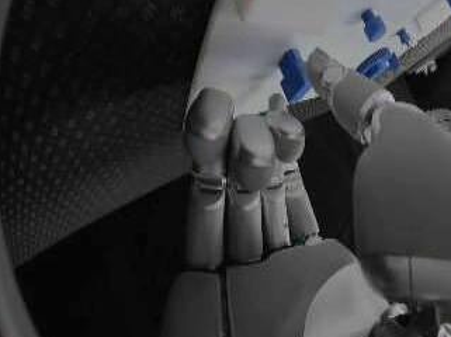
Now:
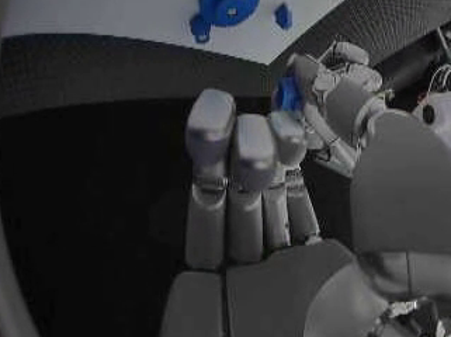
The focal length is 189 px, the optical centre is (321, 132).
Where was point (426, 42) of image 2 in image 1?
out of view
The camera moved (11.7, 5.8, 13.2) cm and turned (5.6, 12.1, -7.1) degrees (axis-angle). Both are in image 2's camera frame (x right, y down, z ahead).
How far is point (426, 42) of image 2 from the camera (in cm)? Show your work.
Match in image 1: out of view, so can't triangulate
Depth: about 125.0 cm
